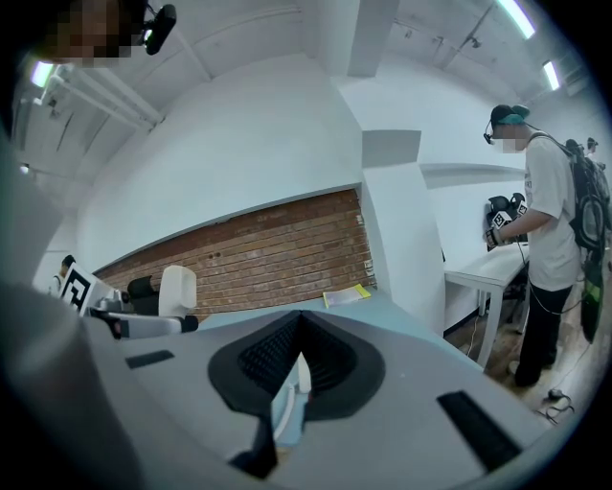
**how far away is the point at (x=355, y=163) from the camera in this shot
[A] 30.1 centimetres [B] 77.6 centimetres [C] 48.4 centimetres**
[B] 77.6 centimetres

**Camera-to-point at (x=367, y=293) range?
[A] 39.6 centimetres [B] 20.2 centimetres [C] 77.4 centimetres [D] 10.3 centimetres**
[C] 77.4 centimetres

**Looking at this photo, is the point at (x=304, y=295) or the point at (x=278, y=324) farther from where the picture was taken?
[A] the point at (x=278, y=324) [B] the point at (x=304, y=295)**
[B] the point at (x=304, y=295)

**What's the z-distance of the point at (x=324, y=291) from the camera?
[A] 94.4 centimetres [B] 369.4 centimetres [C] 47.7 centimetres [D] 186.8 centimetres**
[A] 94.4 centimetres

**Find which of the point at (x=410, y=301) and the point at (x=236, y=327) lies farther from the camera.
[A] the point at (x=236, y=327) [B] the point at (x=410, y=301)**
[B] the point at (x=410, y=301)

